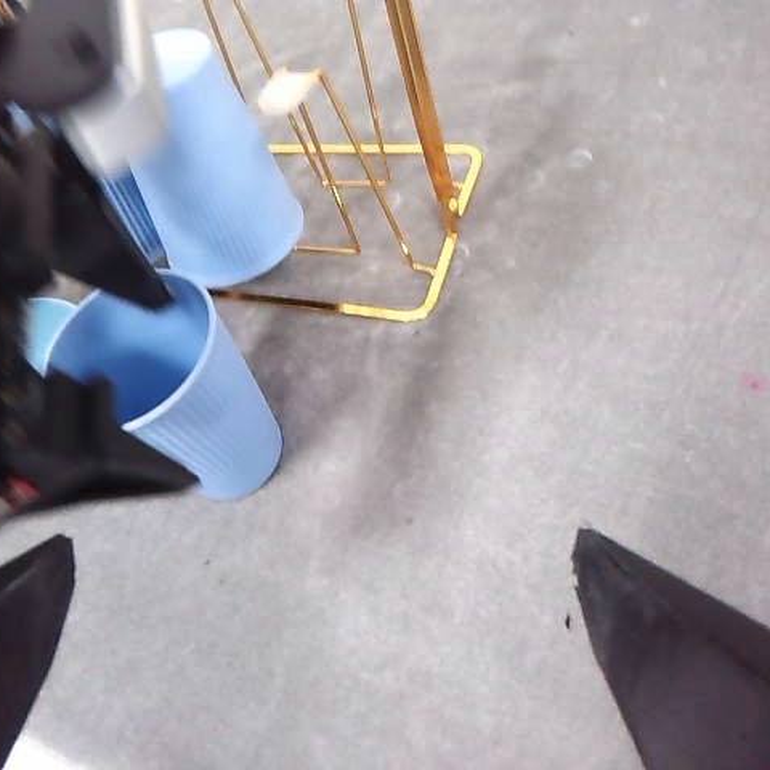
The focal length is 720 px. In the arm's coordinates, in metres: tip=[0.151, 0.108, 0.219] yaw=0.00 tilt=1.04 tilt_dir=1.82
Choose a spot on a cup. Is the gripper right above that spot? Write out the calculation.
Cup: pixel (182, 400)
Spot straight below the gripper: (526, 747)
Gap right in the image ≈ -0.097 m
Gap up in the image ≈ 0.111 m
Image right, in the arm's axes = (cos(yaw), sin(yaw)) = (cos(0.00), sin(0.00)) = (1.000, 0.000)
Image up, in the arm's axes = (-sin(yaw), cos(yaw)) = (0.000, 1.000)
Move = gap right × image right + gap up × image up = -0.097 × (1.000, 0.000) + 0.111 × (0.000, 1.000) = (-0.097, 0.111) m
New position = tip + move = (0.151, 0.108) + (-0.097, 0.111) = (0.054, 0.219) m
Distance to move = √((-0.097)² + 0.111²) = 0.147 m
Lined up (within 0.02 m)? 0.147 ≥ 0.02, so no
